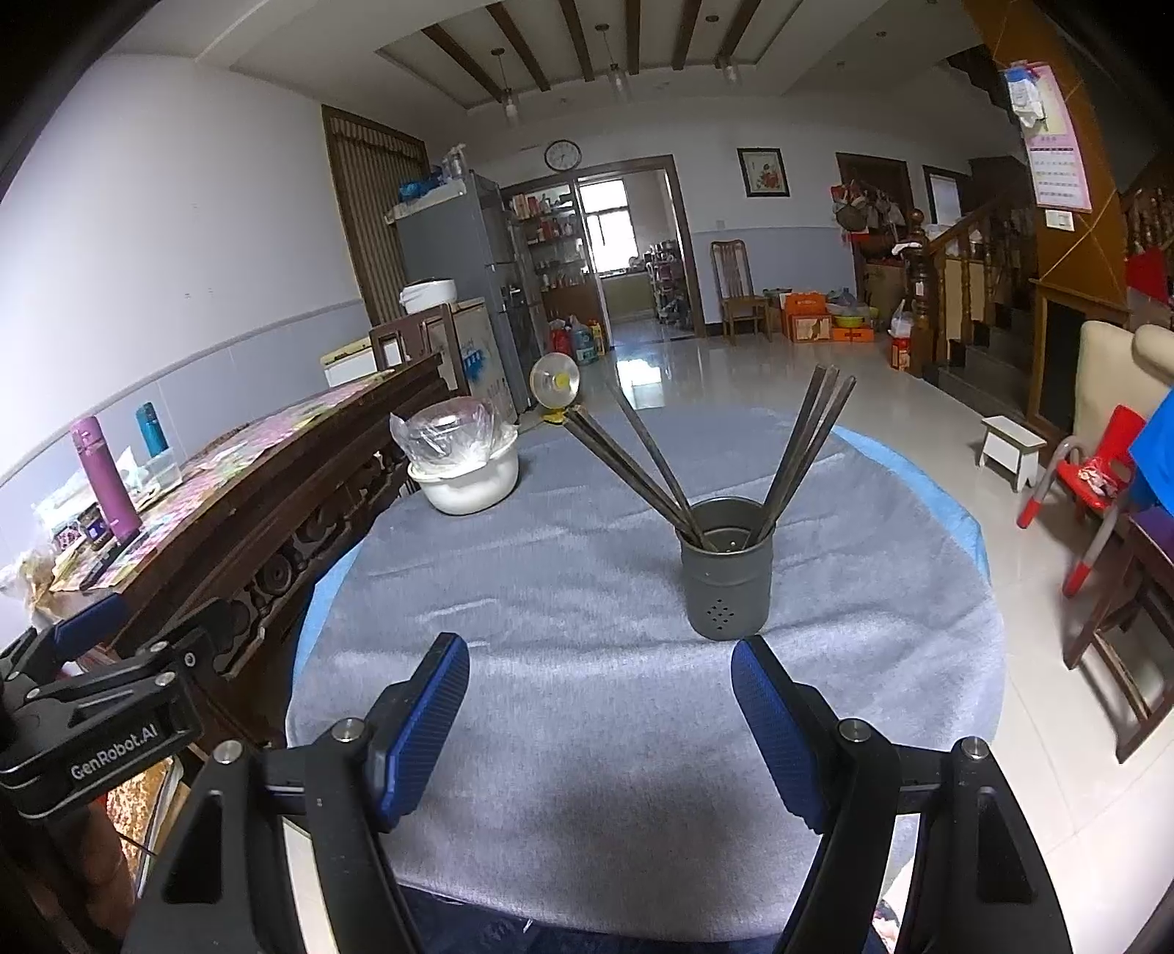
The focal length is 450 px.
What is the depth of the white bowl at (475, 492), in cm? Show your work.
Actual size ~ 15.0 cm
Opposite edges: (424, 493), (518, 467)
Apparent size = sqrt((518 - 424)**2 + (493 - 467)**2) = 98 px
Distance from the camera = focal length * actual size / apparent size = 450 * 15.0 / 98 = 68.9 cm
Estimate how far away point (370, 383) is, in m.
0.87
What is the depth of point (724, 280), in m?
4.00
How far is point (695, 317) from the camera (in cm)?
430.5
